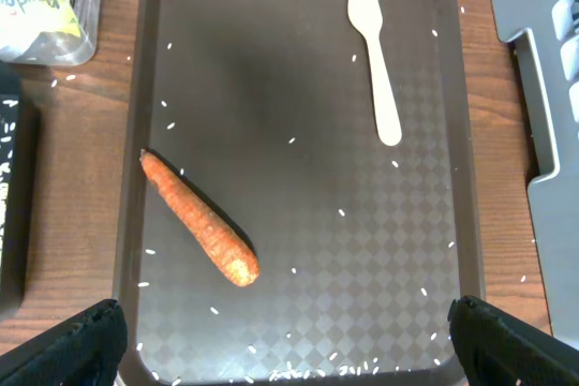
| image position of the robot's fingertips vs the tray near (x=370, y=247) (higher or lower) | lower |
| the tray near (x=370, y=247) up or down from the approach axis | down |
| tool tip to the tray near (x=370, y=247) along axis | 17.9 cm |
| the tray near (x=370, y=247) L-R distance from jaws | right by 7.4 cm |
